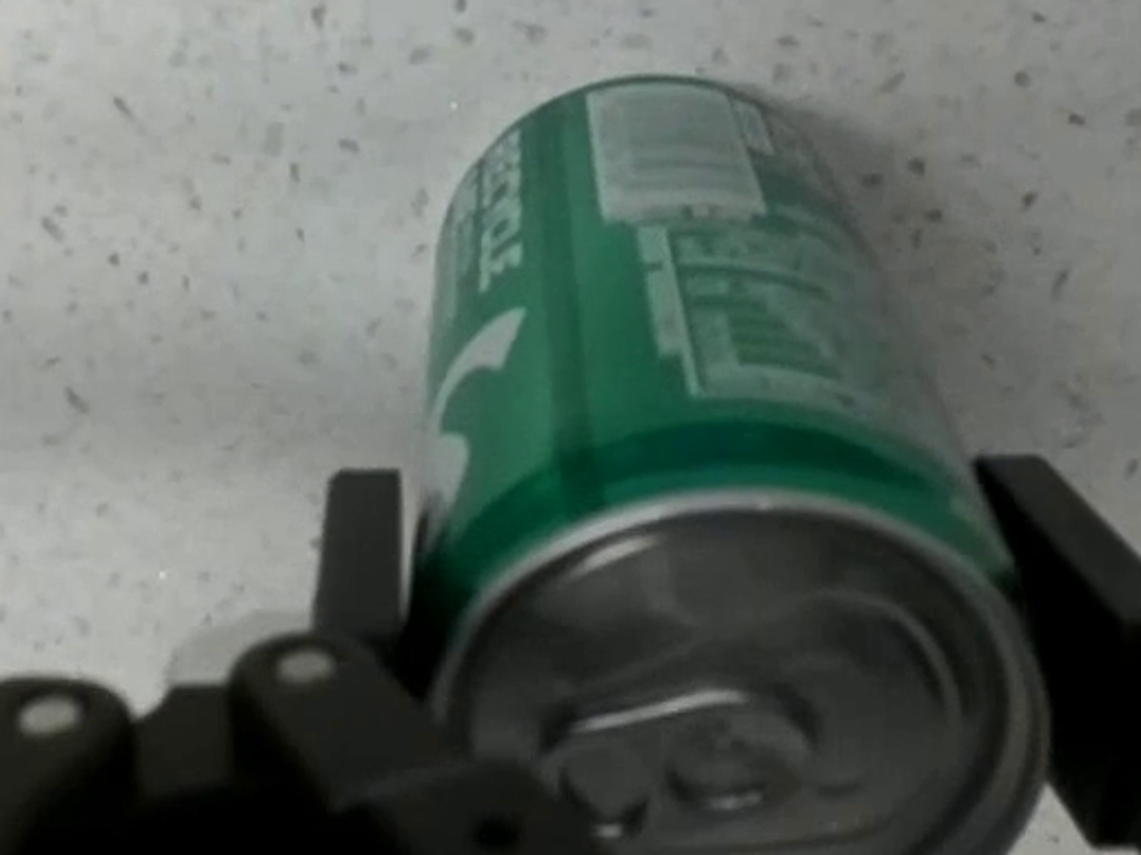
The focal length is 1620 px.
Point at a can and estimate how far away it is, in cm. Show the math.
Pixel: (715, 631)
Endpoints: (409, 649), (945, 416)
Size in the image = √((945 - 409)² + (649 - 416)²) = 584 px
Physical size ≈ 5.4 cm
Depth = focal length · physical size / size in the image = 1620 · 5.4 / 584 = 15.0 cm
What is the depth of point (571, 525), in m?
0.134
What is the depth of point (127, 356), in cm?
24.4
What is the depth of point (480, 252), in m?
0.186
